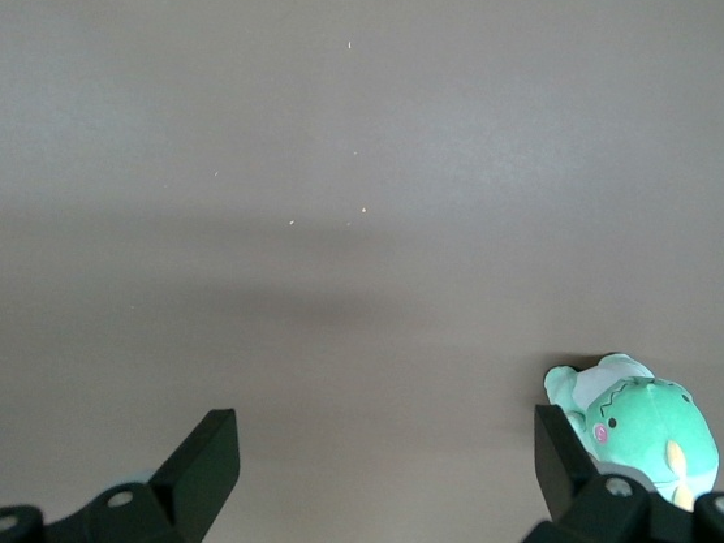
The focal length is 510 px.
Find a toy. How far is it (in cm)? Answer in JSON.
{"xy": [638, 419], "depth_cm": 41.3}
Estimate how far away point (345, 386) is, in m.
0.579
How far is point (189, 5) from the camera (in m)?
0.533
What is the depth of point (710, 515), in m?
0.094
